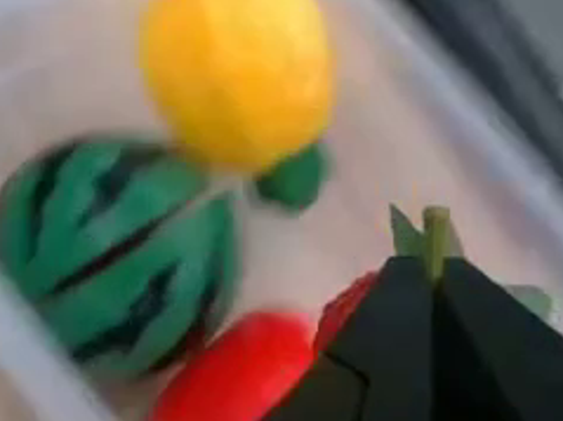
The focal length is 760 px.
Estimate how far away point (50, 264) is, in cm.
17.5
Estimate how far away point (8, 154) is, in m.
0.233
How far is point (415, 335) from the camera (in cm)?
7.9
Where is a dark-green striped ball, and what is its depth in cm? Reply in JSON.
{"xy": [109, 236], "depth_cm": 17.6}
